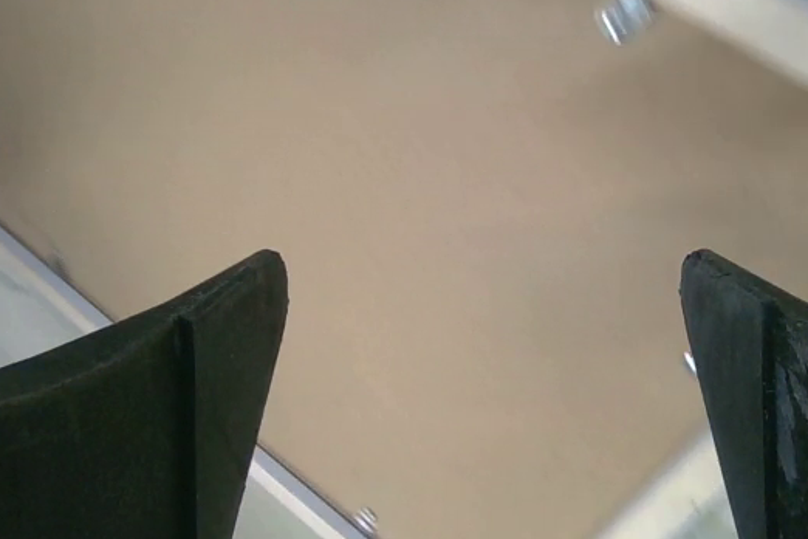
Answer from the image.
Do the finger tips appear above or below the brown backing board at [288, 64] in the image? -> below
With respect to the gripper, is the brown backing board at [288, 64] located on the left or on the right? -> left
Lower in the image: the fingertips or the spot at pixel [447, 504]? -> the spot at pixel [447, 504]
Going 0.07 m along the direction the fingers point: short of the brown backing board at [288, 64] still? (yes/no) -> yes
